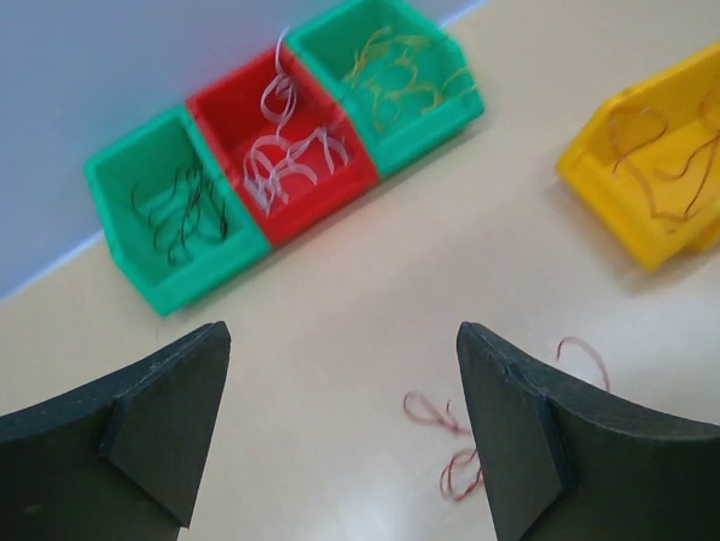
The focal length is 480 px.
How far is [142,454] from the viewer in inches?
3.57

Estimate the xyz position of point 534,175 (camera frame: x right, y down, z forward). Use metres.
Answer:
(0.161, -0.087, 0.438)

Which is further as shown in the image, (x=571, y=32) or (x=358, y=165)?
(x=571, y=32)

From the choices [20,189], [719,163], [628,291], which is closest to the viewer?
[628,291]

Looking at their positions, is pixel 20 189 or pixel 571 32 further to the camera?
pixel 571 32

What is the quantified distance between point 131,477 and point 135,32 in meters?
0.45

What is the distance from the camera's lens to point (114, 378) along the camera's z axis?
0.10m

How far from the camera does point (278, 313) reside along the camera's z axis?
43.8 cm

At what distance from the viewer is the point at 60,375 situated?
46.6 cm

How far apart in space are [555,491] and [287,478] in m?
0.33

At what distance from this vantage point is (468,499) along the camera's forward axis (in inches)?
13.04

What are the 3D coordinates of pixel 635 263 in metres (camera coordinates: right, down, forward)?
(0.222, -0.006, 0.379)

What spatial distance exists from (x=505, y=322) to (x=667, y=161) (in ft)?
0.67

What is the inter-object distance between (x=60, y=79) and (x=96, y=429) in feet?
1.48

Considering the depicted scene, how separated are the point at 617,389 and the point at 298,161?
0.36 meters

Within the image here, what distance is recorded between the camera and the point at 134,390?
0.09 metres

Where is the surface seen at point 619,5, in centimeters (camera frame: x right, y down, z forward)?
(27.9, -28.4, 50.9)

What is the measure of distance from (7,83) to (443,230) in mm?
395

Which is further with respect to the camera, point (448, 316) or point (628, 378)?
point (448, 316)

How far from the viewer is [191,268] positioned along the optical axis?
42.8 centimetres

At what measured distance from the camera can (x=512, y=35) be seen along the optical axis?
527 mm

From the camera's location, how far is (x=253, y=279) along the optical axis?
0.46m

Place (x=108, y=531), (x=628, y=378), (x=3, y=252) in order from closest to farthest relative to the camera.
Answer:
(x=108, y=531) → (x=628, y=378) → (x=3, y=252)
